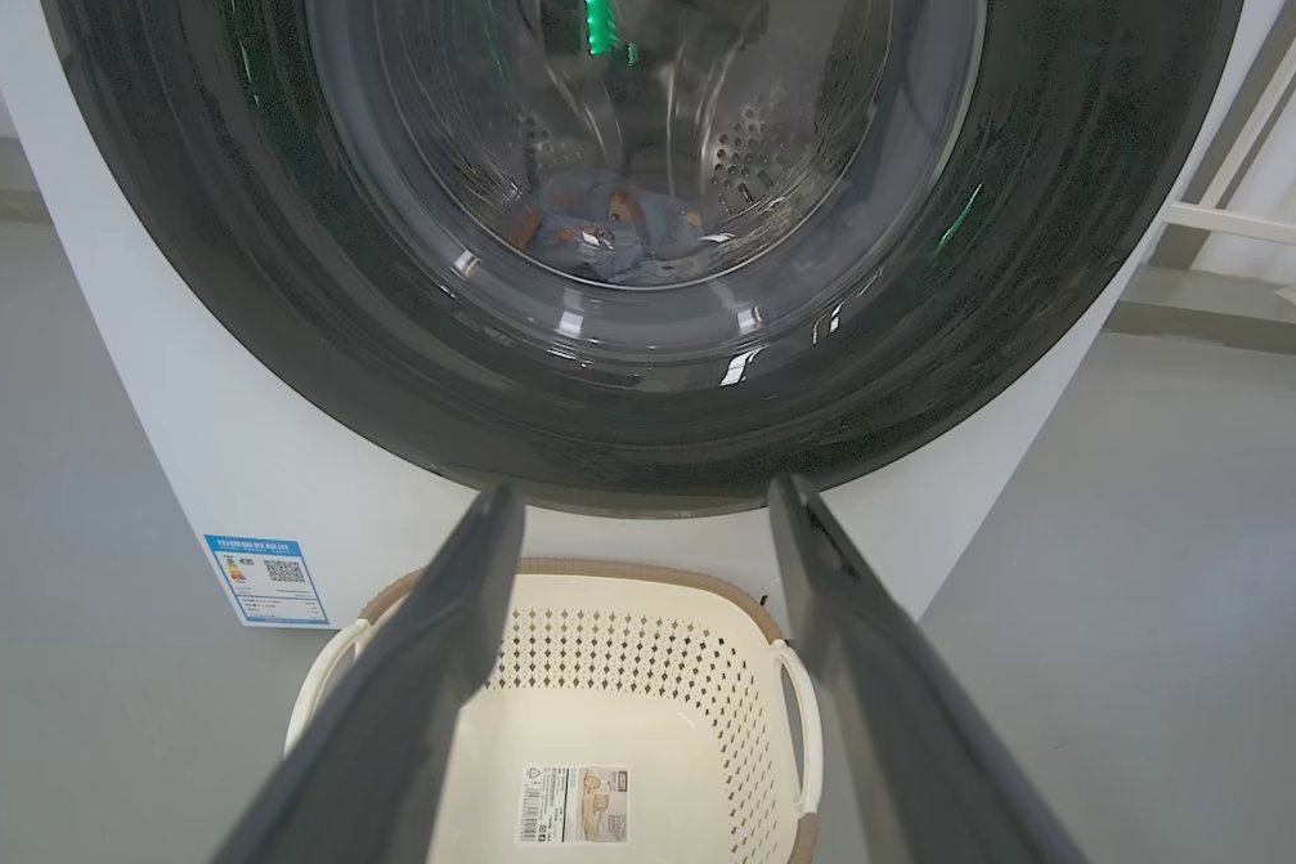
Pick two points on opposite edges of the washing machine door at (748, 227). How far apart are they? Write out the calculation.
Actual size ~ 46.9 cm
Edge pixels: (146, 227), (1146, 227)
Size in pixels = 1146 - 146 = 1000 px
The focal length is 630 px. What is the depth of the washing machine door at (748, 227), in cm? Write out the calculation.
Depth = focal length * actual size / size in pixels = 630 * 46.9 / 1000 = 29.5 cm
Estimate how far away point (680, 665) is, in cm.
51.6
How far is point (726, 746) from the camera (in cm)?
48.6
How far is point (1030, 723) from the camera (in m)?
0.56
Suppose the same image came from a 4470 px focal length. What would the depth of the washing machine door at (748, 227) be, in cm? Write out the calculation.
Depth = focal length * actual size / size in pixels = 4470 * 46.9 / 1000 = 209.6 cm
